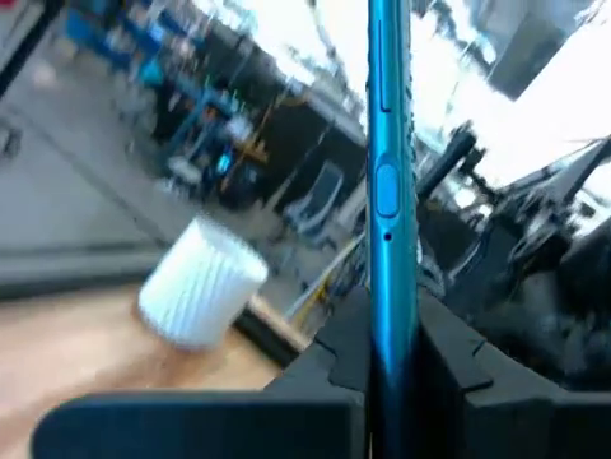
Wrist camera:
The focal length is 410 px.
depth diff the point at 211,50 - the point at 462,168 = 3.39 m.
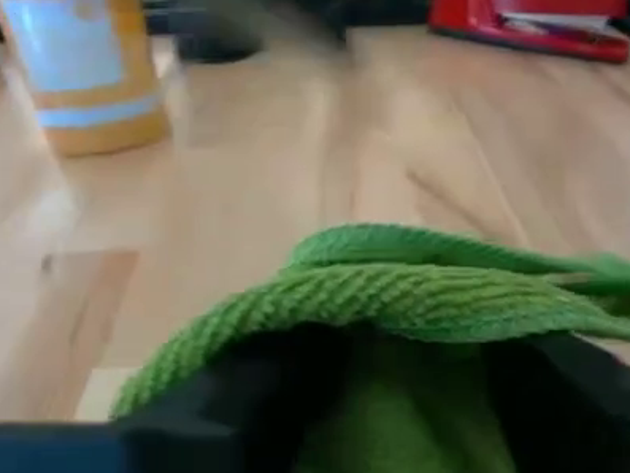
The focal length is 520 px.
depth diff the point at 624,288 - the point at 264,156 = -0.22 m.
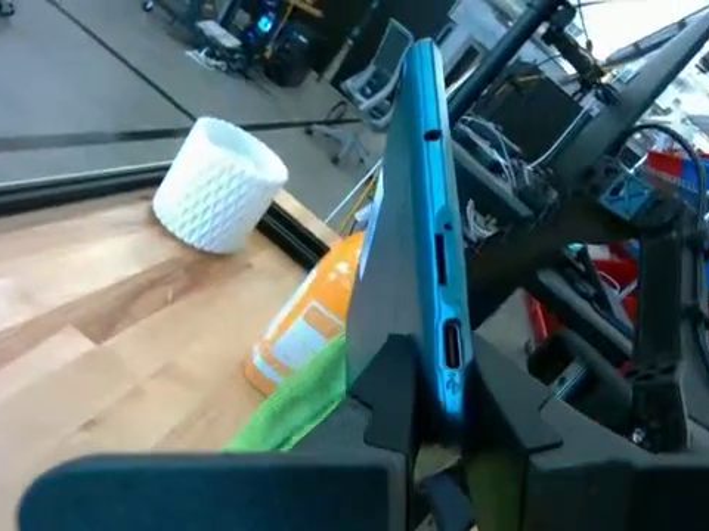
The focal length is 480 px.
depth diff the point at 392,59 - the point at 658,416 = 3.55 m.
